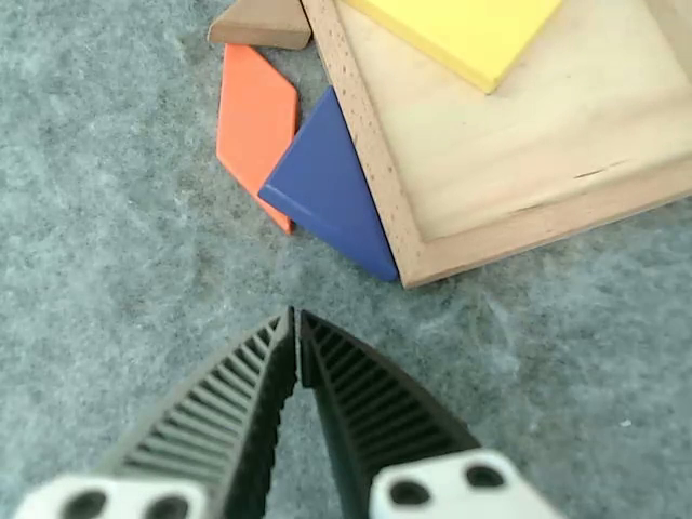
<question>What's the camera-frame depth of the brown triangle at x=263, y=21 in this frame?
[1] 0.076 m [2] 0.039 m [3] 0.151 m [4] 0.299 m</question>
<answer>[3] 0.151 m</answer>
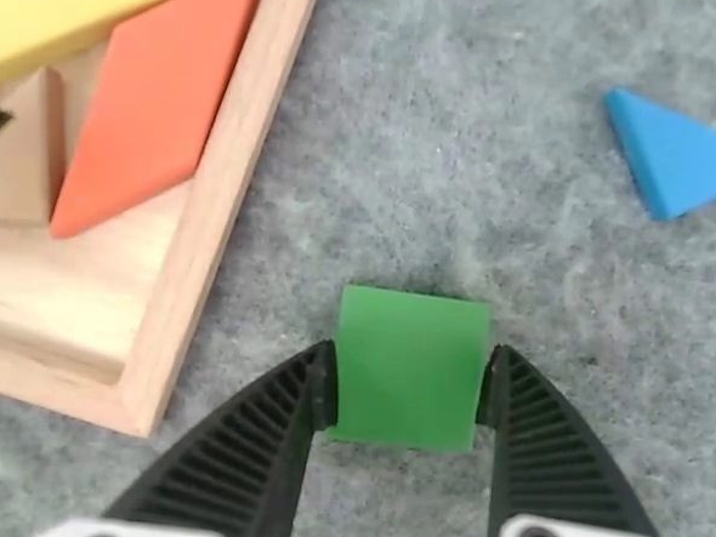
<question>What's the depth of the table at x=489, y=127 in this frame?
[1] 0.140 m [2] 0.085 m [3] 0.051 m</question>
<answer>[1] 0.140 m</answer>
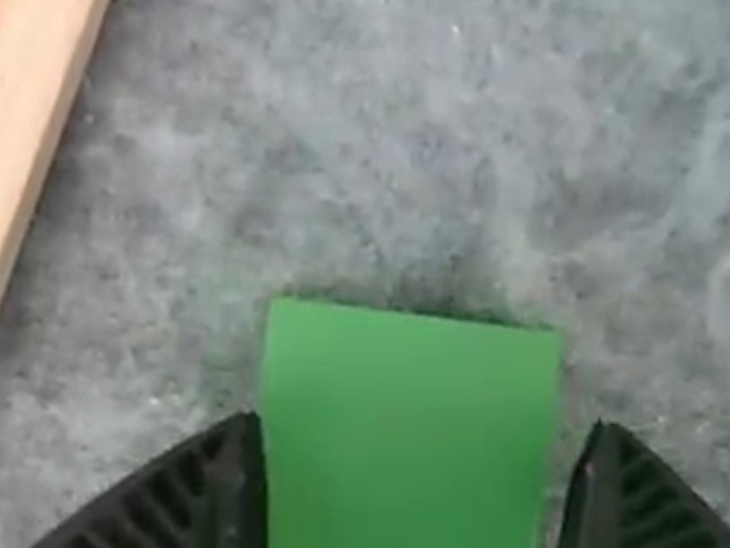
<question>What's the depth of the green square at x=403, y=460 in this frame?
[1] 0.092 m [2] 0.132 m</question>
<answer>[2] 0.132 m</answer>
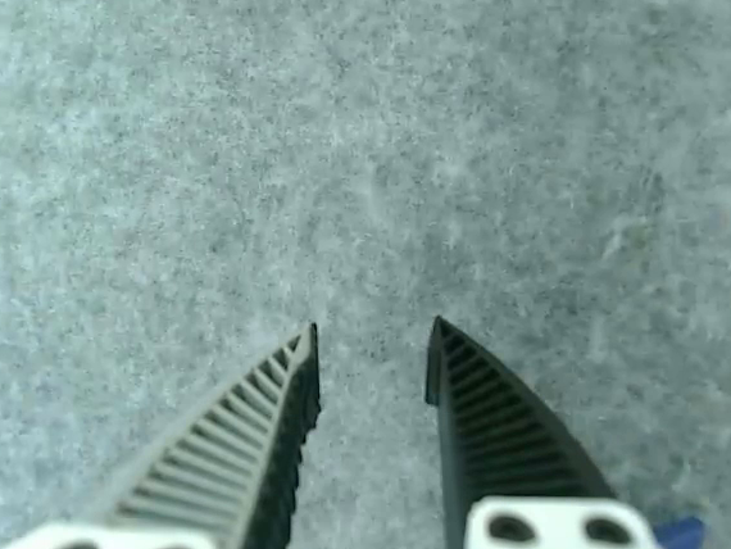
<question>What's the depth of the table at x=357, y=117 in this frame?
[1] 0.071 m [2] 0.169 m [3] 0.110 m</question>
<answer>[2] 0.169 m</answer>
